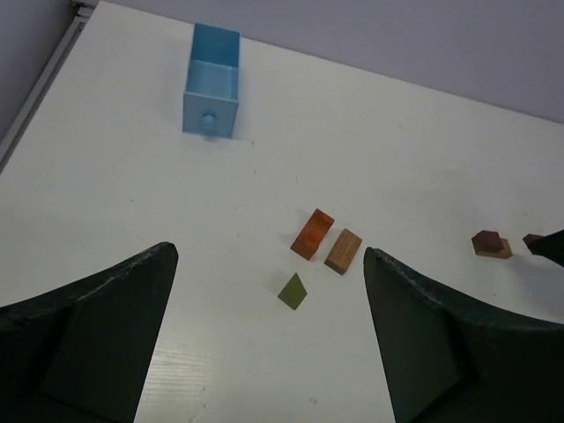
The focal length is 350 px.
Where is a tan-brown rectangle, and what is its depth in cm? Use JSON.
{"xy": [339, 259], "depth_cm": 45.5}
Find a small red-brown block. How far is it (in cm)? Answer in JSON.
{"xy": [306, 244], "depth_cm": 44.1}
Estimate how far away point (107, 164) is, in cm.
45.0
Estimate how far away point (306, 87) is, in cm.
63.5
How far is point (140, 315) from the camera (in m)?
0.116
